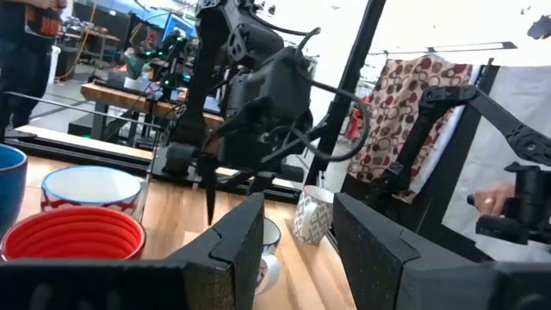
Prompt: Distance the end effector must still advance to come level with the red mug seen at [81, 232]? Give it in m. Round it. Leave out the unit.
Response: 0.10

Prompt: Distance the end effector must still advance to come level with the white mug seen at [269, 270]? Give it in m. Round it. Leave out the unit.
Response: 0.17

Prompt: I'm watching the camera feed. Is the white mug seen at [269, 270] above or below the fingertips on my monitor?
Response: below

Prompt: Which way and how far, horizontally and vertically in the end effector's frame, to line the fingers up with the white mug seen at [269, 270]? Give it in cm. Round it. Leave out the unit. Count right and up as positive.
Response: [-2, -19]

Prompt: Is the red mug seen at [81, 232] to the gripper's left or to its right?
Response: left

